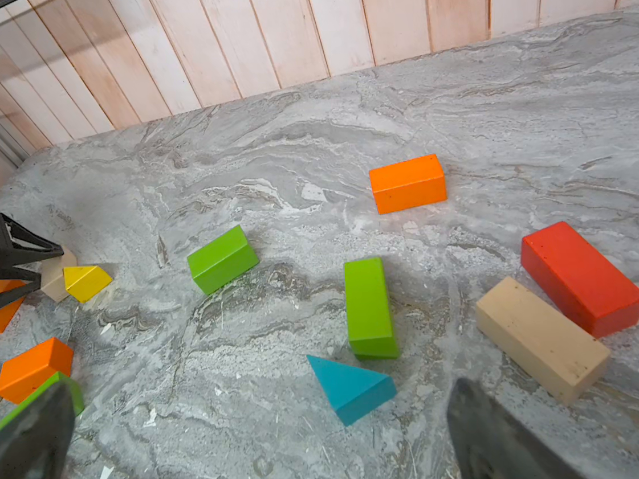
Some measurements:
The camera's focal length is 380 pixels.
how far till the fingertips are even with the teal wedge
a: 14.8 centimeters
b: 10.0 centimeters
c: 22.1 centimeters
d: 32.8 centimeters
b: 10.0 centimeters
Is the tan brick at (542, 338) less than 30 centimeters away from the gripper tips or not?
a: Yes
b: No
a: Yes
Can you tell me the distance from the gripper's fingers to the upright tan block?
a: 15.3 centimeters
b: 42.6 centimeters
c: 30.3 centimeters
d: 21.5 centimeters
b: 42.6 centimeters
How far ahead of the fingertips is the green brick at (371, 307), measured along the gripper's pointing direction?
a: 14.3 centimeters
b: 9.7 centimeters
a: 14.3 centimeters
What left-right shift would put the TCP in line with the green brick at (371, 307)?
a: 7.4 centimeters to the left
b: 7.4 centimeters to the right
b: 7.4 centimeters to the right
gripper has to go right for the teal wedge?
a: No
b: Yes
b: Yes
